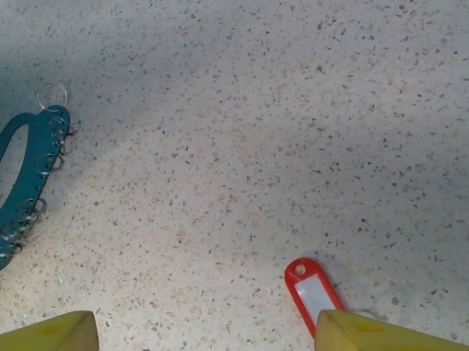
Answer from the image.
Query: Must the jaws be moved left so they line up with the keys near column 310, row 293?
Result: No.
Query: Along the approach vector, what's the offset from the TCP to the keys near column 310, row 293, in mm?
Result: 87
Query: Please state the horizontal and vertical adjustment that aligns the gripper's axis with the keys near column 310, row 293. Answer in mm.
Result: 59 right, 64 down
